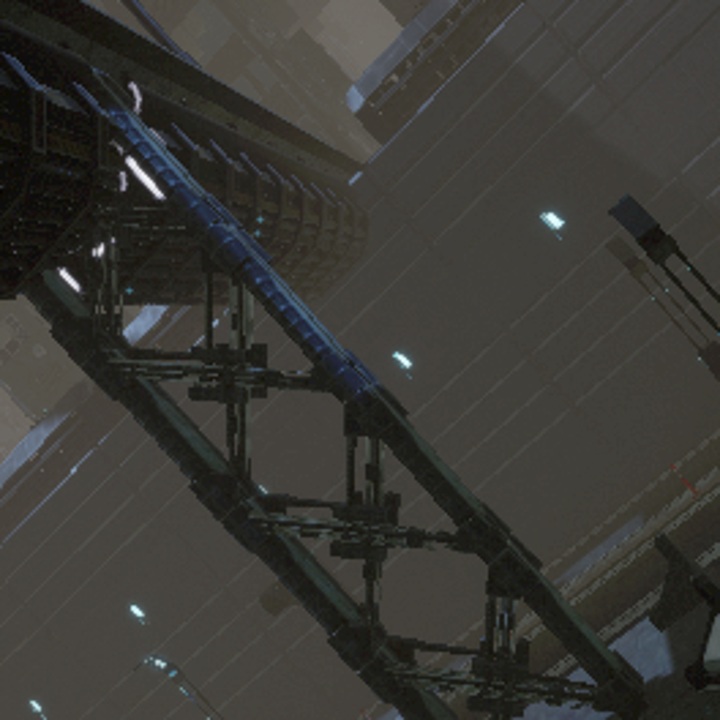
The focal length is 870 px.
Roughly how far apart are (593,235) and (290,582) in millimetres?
15112

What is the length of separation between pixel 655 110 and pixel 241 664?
20.3m

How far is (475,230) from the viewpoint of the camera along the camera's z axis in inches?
971

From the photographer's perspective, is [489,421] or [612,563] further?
[489,421]

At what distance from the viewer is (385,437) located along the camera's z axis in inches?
475

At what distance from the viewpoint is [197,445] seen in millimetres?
13251

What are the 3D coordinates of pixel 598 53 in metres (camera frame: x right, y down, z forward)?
(6.28, -7.72, 23.57)

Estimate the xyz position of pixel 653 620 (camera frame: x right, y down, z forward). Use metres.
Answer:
(4.86, 4.32, 13.57)

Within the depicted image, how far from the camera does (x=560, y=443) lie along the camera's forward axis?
24.3m

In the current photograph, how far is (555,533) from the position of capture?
2469cm

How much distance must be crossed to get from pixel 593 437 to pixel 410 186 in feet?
28.4

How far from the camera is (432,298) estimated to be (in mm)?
25299

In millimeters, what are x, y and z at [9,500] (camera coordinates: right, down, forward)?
(-11629, 4933, 30006)

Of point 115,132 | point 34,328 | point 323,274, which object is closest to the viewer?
point 115,132

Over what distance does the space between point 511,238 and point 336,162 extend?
5.12 metres

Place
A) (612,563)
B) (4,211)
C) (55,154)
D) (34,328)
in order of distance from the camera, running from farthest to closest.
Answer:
(34,328)
(612,563)
(55,154)
(4,211)

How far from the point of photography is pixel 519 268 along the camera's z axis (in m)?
24.6

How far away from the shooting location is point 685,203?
23134 mm

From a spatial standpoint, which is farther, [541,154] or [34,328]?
[34,328]

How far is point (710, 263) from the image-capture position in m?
23.0

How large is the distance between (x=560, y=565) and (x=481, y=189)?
10.6 m

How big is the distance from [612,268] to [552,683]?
14408mm

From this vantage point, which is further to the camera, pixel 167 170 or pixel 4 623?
pixel 4 623
